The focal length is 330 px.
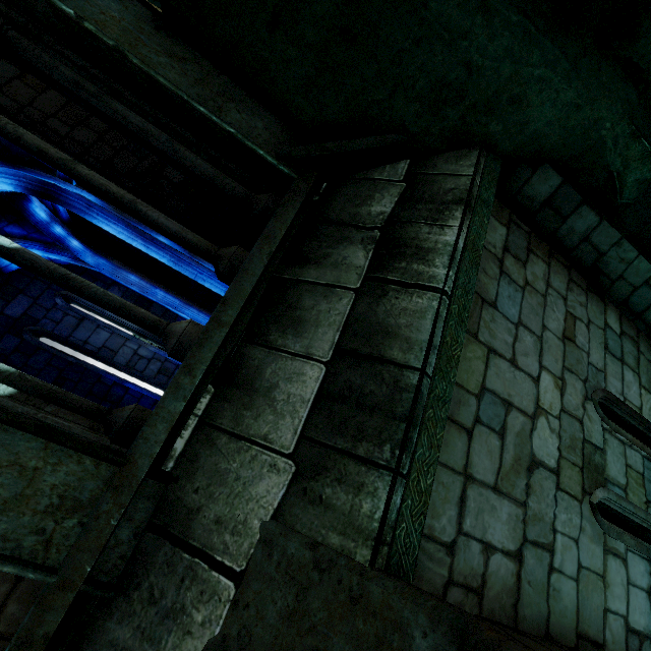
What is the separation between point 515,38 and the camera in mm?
2402

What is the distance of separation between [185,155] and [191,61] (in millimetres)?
761

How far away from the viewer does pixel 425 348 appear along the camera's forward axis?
211cm

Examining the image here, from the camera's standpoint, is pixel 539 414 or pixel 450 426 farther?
pixel 539 414

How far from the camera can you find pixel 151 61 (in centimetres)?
269

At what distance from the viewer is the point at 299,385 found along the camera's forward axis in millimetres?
2148

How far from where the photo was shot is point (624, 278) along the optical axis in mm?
3736

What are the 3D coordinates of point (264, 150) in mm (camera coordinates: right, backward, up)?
(-552, -2971, 1601)

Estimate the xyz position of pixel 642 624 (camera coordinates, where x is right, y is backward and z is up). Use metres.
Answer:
(2.63, -2.70, -2.48)

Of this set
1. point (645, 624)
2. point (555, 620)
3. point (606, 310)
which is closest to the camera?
point (555, 620)

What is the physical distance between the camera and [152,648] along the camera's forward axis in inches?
62.9

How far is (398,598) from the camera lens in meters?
1.50

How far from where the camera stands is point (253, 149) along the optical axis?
291 centimetres

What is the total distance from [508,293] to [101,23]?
4077 mm

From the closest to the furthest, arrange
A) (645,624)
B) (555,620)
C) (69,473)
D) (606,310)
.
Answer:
(69,473), (555,620), (645,624), (606,310)

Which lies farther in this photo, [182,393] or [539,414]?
[539,414]

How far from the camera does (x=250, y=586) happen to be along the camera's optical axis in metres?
1.64

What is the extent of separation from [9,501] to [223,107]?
3175 mm

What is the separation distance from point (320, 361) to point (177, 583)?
143 centimetres

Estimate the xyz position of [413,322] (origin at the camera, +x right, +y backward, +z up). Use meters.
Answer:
(0.60, -2.22, 0.02)

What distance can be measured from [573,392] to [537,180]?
211 centimetres

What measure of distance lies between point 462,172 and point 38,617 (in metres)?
4.05
